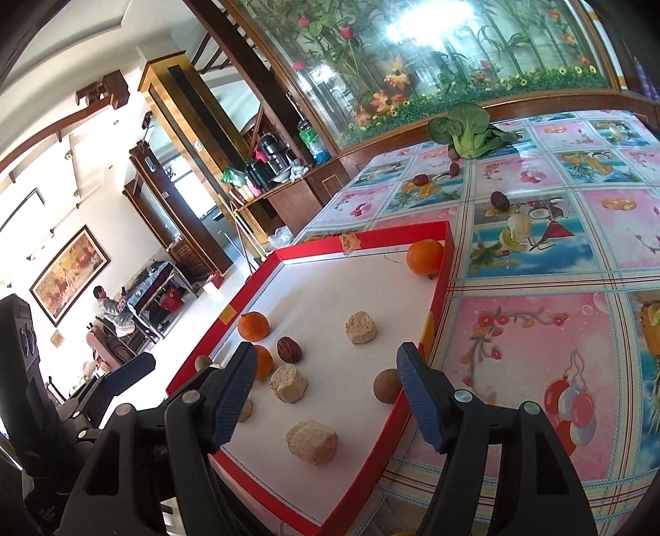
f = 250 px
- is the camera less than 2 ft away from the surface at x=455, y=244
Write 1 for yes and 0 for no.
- 1
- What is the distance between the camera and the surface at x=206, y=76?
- Roughly 8.9 ft from the viewpoint.
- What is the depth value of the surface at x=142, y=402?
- Estimated at 6.2 ft.
